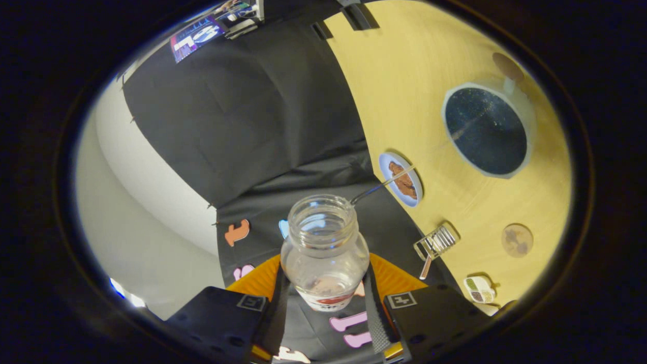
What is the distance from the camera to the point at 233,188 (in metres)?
1.277

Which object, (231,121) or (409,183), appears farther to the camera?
(231,121)

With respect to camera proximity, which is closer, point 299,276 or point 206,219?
point 299,276

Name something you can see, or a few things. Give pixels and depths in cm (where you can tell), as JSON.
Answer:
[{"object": "thin metal utensil", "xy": [373, 190]}, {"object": "wooden table", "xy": [406, 79], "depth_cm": 22.1}, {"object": "bottle", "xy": [324, 252], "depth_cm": 8.6}, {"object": "cup", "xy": [485, 130]}, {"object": "flat round cork-like disc", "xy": [517, 240]}]

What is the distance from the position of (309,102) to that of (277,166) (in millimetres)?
574

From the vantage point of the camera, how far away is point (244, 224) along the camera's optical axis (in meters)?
1.137

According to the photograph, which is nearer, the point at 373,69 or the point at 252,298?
the point at 252,298

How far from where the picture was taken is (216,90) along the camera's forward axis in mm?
696

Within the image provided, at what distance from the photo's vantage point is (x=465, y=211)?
0.825ft

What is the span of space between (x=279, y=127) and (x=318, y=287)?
106.4 centimetres

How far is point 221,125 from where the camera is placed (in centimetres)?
89.6

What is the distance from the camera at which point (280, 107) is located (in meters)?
0.907

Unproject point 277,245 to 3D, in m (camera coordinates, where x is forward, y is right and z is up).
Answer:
(0.908, -0.272, -0.427)

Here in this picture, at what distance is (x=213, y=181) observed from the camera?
1.177 m

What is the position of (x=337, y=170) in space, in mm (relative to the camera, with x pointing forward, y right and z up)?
(1081, 87, 82)

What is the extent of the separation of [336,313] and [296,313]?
0.706ft

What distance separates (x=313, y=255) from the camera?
88 mm

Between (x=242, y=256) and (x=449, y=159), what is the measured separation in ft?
4.060
